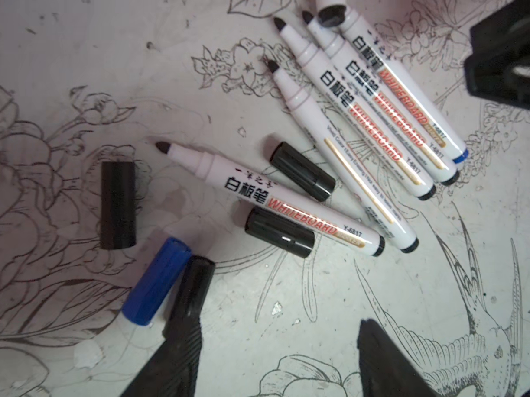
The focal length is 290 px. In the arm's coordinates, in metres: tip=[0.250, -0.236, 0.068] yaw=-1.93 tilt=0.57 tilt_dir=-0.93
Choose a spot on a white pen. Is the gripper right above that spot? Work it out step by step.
White pen: pixel (319, 69)
Going straight down, the gripper lands at: (245, 275)
Error right in the image ≈ 0.036 m
Error up in the image ≈ 0.098 m
Image right, in the arm's axes = (cos(yaw), sin(yaw)) = (cos(-1.93), sin(-1.93)) = (-0.352, -0.936)
Image up, in the arm's axes = (-sin(yaw), cos(yaw)) = (0.936, -0.352)
Move = error right * image right + error up * image up = 0.036 * (-0.352, -0.936) + 0.098 * (0.936, -0.352) = (0.079, -0.068) m
Goal = tip + move = (0.250, -0.236) + (0.079, -0.068) = (0.329, -0.304) m
Distance to move = sqrt(0.079^2 + (-0.068)^2) = 0.104 m
Lined up (within 0.02 m)? 0.104 >= 0.02, so no
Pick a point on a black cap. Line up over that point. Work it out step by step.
Black cap: pixel (287, 159)
Going straight down, the gripper lands at: (245, 275)
Error right in the image ≈ 0.019 m
Error up in the image ≈ 0.055 m
Image right, in the arm's axes = (cos(yaw), sin(yaw)) = (cos(-1.93), sin(-1.93)) = (-0.352, -0.936)
Image up, in the arm's axes = (-sin(yaw), cos(yaw)) = (0.936, -0.352)
Move = error right * image right + error up * image up = 0.019 * (-0.352, -0.936) + 0.055 * (0.936, -0.352) = (0.045, -0.037) m
Goal = tip + move = (0.250, -0.236) + (0.045, -0.037) = (0.295, -0.273) m
Distance to move = sqrt(0.045^2 + (-0.037)^2) = 0.058 m
Already lined up (within 0.02 m)? 0.058 >= 0.02, so no
